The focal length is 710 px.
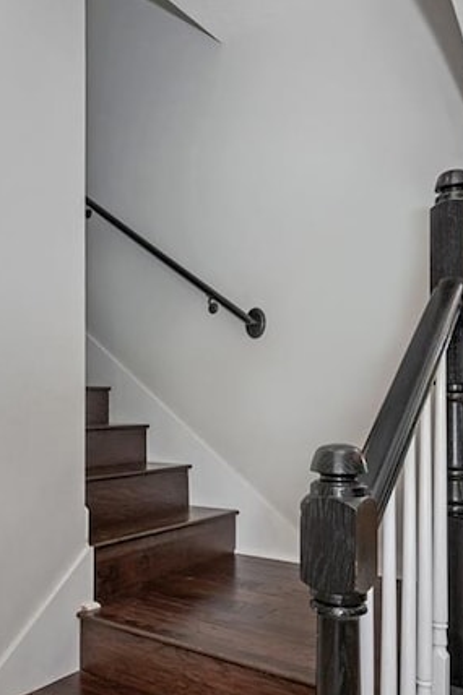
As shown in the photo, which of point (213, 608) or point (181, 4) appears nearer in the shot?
point (213, 608)

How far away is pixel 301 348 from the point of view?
9.75 feet

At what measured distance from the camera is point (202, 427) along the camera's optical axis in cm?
318

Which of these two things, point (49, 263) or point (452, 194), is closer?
point (452, 194)

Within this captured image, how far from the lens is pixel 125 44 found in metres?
3.52

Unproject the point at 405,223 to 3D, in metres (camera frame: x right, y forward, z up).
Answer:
(0.63, 2.78, 0.46)

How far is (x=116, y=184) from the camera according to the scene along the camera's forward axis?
11.5ft

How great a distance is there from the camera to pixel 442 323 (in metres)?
1.45

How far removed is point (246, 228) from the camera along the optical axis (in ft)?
10.2

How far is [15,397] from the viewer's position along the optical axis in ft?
6.40

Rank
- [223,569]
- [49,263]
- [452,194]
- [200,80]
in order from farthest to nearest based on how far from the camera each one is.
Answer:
[200,80] → [223,569] → [49,263] → [452,194]

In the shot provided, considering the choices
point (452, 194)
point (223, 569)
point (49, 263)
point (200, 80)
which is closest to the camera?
point (452, 194)

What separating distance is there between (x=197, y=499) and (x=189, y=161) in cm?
154

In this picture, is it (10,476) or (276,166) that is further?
(276,166)

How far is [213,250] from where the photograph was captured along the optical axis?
319 centimetres

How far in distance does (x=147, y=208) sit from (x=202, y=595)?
1838 millimetres

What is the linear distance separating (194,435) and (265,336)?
0.56 m

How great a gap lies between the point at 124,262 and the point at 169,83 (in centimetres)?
86

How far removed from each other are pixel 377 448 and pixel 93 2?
3244 millimetres

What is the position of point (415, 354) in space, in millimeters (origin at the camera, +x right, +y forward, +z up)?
(322, 1333, -15)

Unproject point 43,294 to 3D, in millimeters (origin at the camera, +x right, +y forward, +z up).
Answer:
(-564, 2057, 156)

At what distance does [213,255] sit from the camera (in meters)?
3.19

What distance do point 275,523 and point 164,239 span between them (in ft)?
4.51
